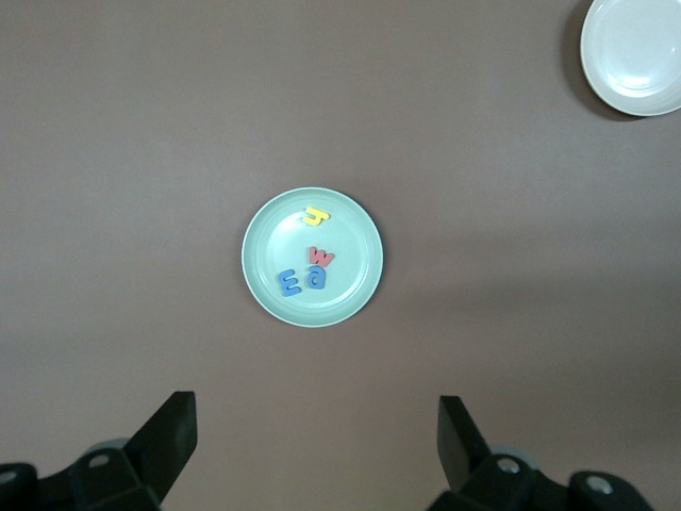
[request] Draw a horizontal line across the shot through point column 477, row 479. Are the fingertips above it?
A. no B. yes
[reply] B. yes
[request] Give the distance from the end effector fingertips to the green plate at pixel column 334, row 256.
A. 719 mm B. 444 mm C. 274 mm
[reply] B. 444 mm
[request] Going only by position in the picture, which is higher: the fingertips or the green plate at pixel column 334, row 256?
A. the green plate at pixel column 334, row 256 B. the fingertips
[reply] A. the green plate at pixel column 334, row 256
